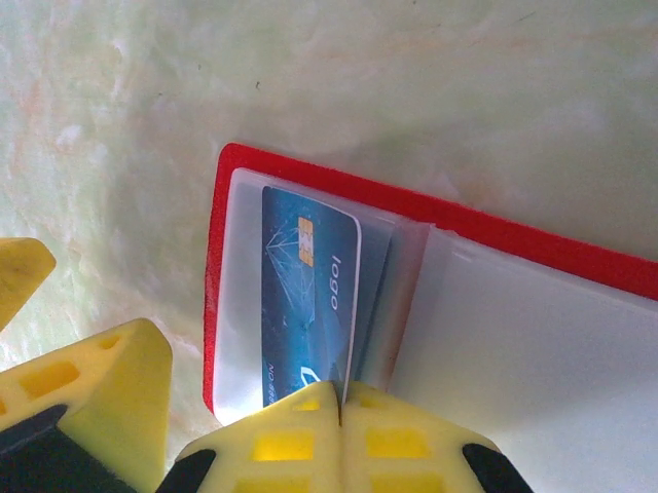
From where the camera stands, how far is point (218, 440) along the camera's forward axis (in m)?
0.067

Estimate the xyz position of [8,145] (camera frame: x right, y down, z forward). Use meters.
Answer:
(-0.200, -0.063, 0.245)

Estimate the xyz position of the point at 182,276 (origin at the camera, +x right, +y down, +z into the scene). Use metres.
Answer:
(-0.060, 0.012, 0.160)

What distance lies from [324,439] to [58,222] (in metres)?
0.223

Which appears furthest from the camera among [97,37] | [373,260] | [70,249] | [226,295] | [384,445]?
[70,249]

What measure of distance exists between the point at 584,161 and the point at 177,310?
0.150 m

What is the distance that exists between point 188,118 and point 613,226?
0.428ft

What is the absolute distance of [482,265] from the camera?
8.7 cm

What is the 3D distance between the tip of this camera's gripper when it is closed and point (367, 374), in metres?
0.013

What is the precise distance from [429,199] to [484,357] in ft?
0.124

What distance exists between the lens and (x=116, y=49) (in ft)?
0.525

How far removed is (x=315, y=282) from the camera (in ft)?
0.330

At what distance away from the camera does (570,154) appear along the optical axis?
7.7 centimetres

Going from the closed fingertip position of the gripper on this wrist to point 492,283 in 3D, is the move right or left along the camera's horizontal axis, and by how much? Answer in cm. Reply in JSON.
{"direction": "right", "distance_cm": 3.3}

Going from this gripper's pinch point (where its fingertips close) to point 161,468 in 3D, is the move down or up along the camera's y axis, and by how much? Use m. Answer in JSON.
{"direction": "down", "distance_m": 0.017}

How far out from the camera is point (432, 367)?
0.096 metres

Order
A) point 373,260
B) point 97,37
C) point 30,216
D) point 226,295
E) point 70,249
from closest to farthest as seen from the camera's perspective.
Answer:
point 373,260 < point 226,295 < point 97,37 < point 70,249 < point 30,216

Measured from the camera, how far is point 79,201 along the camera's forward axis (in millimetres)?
202

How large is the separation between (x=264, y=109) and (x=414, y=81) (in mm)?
48

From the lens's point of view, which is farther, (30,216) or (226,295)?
(30,216)

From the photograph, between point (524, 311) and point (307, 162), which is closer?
point (524, 311)

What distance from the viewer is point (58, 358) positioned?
0.293 feet

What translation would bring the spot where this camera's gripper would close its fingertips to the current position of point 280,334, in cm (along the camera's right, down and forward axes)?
(-1.7, -1.1, 2.4)

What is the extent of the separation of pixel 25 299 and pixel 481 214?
18.3 centimetres

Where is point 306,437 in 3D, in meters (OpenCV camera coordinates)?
(-0.004, 0.033, 0.070)

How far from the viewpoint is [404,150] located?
0.318 feet
